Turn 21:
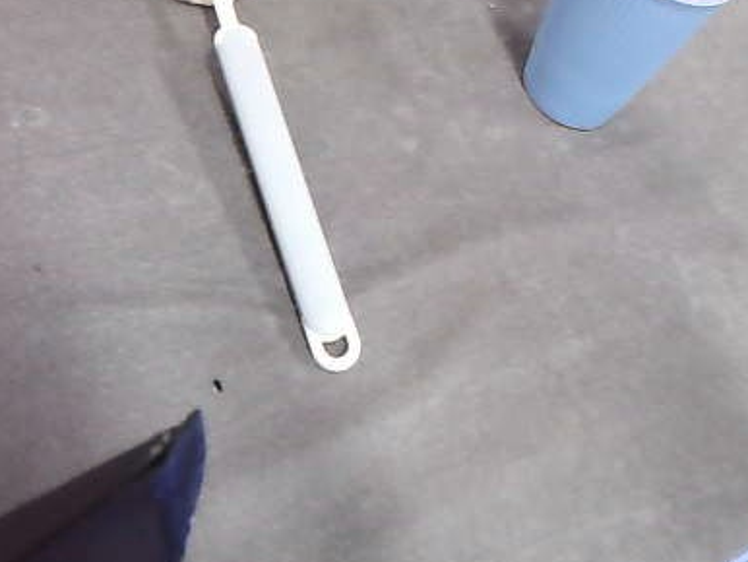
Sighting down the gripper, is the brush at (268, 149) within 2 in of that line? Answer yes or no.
No.

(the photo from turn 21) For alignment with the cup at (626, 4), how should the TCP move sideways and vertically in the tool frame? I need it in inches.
Right: 2.2 in and up: 1.7 in.

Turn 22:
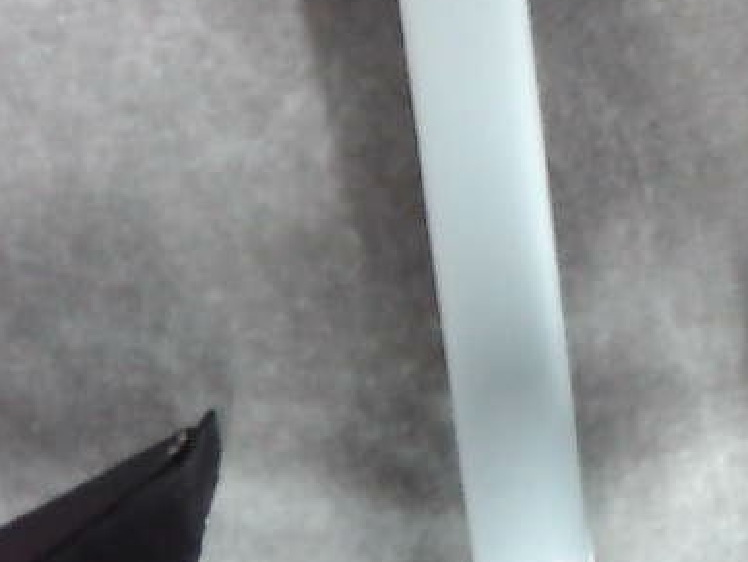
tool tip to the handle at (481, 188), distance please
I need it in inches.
Approximately 1.5 in.

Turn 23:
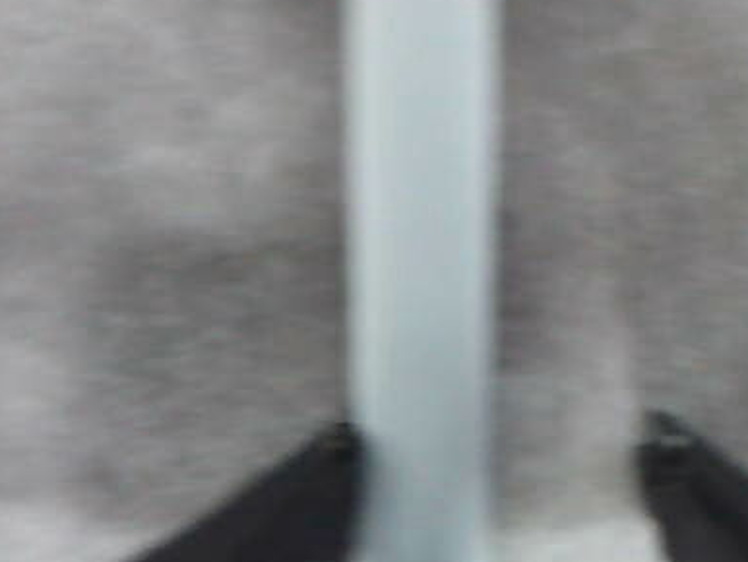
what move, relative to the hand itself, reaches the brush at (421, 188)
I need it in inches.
Left: 0.4 in, up: 1.6 in and back: 0.2 in.

